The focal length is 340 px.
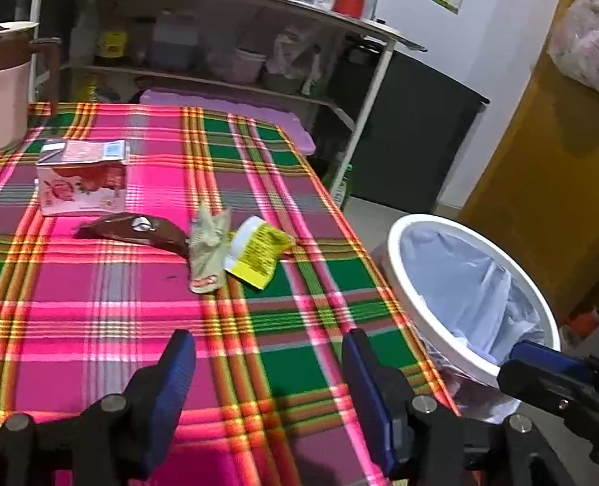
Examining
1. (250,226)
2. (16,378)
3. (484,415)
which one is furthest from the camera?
(484,415)

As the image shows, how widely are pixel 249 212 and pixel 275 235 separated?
6.9 centimetres

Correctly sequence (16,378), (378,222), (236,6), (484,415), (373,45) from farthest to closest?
(378,222) → (373,45) → (236,6) → (484,415) → (16,378)

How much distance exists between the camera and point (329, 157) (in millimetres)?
1272

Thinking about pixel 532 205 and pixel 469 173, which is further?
pixel 469 173

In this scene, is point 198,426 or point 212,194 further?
point 212,194

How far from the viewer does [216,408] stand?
160 mm

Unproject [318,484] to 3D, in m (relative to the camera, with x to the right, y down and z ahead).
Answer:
(0.013, 0.122, 0.142)

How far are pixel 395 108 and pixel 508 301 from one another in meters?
1.10

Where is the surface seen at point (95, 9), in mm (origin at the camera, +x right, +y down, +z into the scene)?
(-636, -772, 775)

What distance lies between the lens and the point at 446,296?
435 mm

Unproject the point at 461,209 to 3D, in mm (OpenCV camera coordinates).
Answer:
(861, -176, 1676)

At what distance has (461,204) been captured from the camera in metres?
1.66

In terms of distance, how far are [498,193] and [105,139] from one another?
161.4cm

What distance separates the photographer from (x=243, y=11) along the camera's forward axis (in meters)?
1.05

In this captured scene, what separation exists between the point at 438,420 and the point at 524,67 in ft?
5.79

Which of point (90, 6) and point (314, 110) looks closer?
point (90, 6)

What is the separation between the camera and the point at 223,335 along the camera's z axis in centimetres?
19.7

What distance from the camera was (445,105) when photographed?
1298 mm

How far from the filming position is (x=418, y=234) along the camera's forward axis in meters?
0.40

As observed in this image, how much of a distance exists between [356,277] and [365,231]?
1.09 meters

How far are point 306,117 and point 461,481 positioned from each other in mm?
1396

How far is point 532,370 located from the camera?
0.13 metres
